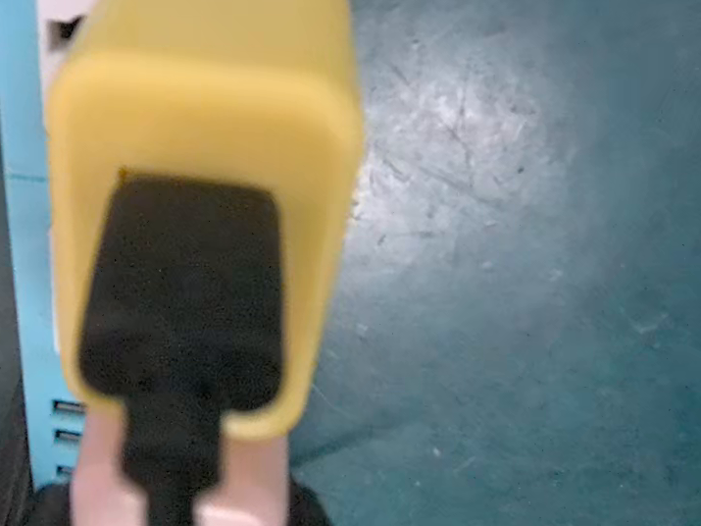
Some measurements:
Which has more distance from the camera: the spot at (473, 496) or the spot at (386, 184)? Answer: the spot at (473, 496)
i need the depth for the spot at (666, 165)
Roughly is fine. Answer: about 15 cm
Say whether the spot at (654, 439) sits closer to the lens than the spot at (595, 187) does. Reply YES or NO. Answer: NO
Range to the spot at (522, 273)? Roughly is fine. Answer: about 17 cm
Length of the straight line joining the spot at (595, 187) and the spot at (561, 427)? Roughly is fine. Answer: about 7 cm
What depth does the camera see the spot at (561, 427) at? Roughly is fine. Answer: about 20 cm
